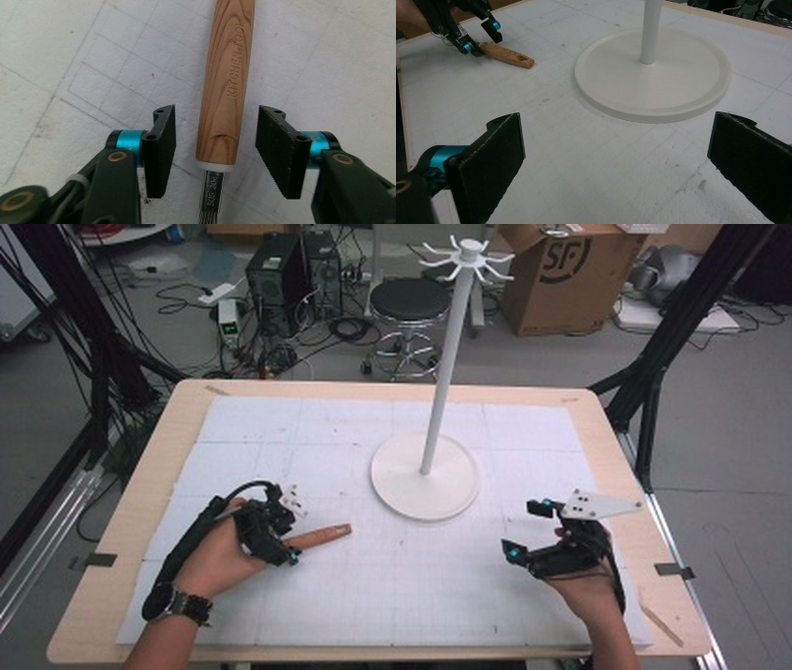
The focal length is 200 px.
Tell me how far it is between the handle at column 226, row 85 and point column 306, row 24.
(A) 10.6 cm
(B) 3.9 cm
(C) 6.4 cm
(C) 6.4 cm
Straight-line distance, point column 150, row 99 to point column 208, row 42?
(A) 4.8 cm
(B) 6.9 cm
(A) 4.8 cm
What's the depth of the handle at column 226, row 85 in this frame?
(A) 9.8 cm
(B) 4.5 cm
(A) 9.8 cm
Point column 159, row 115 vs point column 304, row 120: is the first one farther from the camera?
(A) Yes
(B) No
(B) No
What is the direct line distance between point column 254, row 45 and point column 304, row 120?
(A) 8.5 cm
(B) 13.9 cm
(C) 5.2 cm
(C) 5.2 cm
